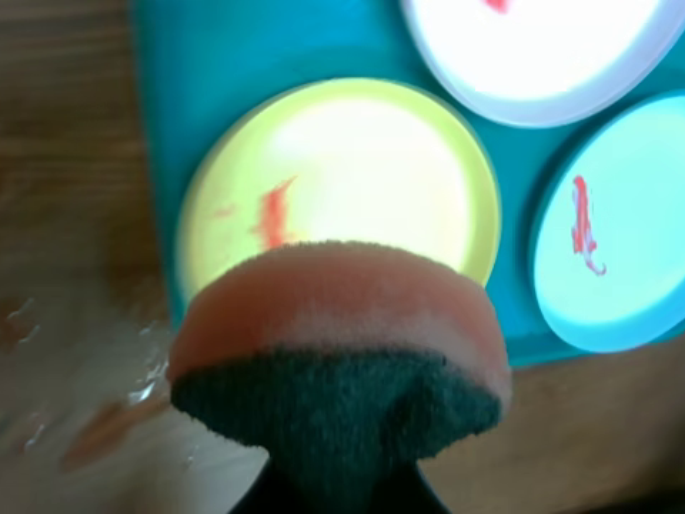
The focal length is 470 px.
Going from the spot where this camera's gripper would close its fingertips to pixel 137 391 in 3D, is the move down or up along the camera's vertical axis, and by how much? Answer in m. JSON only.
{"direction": "down", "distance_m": 0.050}

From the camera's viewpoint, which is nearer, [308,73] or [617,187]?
[308,73]

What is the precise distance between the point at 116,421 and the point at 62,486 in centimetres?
5.8

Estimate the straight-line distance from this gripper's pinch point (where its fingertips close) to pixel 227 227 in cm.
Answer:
18.7

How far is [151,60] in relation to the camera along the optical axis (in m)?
0.225

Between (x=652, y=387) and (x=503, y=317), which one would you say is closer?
(x=503, y=317)

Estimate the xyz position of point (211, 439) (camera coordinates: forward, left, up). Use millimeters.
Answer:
(312, 89, -124)

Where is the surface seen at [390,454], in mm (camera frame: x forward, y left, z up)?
(67, -7, -29)

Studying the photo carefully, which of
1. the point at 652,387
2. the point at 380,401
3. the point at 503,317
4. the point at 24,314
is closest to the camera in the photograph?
the point at 380,401

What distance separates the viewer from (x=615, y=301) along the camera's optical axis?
36.9 cm

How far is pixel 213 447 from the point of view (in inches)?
12.40

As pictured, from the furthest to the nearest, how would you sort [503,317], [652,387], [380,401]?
[652,387], [503,317], [380,401]

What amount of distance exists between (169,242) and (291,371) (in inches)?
8.44

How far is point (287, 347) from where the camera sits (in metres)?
0.065

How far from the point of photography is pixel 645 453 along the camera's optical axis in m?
0.462

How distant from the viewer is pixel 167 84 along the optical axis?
23.0 centimetres

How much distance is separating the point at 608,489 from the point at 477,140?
0.401 meters

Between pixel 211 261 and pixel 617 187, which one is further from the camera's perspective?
pixel 617 187

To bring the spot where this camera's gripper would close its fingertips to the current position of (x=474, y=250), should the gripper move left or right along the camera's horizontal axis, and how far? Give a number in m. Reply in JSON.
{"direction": "right", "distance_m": 0.089}

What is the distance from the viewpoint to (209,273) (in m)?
0.268

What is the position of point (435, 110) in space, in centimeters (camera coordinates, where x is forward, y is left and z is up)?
(26.2, -5.3, 8.2)

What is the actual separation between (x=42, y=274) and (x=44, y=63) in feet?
0.352

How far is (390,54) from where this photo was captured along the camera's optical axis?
255mm

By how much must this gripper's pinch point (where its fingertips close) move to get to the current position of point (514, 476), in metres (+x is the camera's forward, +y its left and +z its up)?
(0.322, -0.157, -0.164)

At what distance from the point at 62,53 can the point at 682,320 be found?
467mm

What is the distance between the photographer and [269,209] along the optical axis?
0.876 ft

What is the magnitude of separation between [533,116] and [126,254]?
9.80 inches
